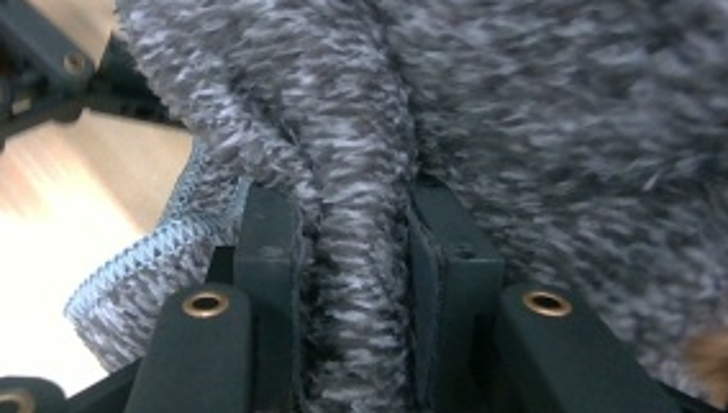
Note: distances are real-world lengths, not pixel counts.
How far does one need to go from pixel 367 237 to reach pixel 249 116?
2.7 centimetres

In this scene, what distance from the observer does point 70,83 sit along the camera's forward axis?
0.126 meters

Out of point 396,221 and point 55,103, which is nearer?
point 396,221

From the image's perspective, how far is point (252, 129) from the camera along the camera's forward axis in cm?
8.9

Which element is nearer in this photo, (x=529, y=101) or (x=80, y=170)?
(x=529, y=101)

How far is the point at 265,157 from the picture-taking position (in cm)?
8.9

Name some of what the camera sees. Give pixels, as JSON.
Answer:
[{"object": "grey knit cloth", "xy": [547, 65]}]

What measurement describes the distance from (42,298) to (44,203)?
0.114 feet

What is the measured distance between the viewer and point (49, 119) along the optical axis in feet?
0.430

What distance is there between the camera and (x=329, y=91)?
90 mm

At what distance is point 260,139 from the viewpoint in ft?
0.292

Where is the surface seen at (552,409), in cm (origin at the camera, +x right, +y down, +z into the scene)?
(1.8, 2.0, 5.8)

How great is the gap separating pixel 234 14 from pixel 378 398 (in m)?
0.063

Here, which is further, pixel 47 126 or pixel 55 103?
pixel 47 126

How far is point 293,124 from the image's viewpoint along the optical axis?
9.0cm

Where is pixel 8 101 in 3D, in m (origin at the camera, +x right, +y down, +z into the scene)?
(-0.081, -0.024, 0.117)

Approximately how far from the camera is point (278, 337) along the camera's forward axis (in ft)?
0.242

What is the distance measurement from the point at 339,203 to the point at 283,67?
24 millimetres
